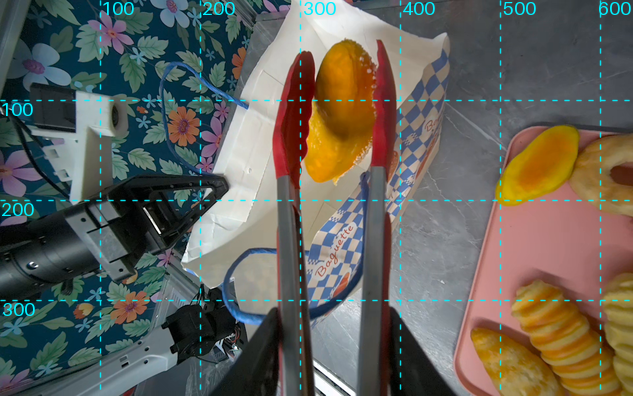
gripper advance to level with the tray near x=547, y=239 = 18.6cm
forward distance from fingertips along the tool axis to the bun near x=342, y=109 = 8.1cm
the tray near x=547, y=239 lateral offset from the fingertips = Right: 30.9cm
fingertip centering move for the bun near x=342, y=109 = Right: 0.9cm and up: 6.8cm
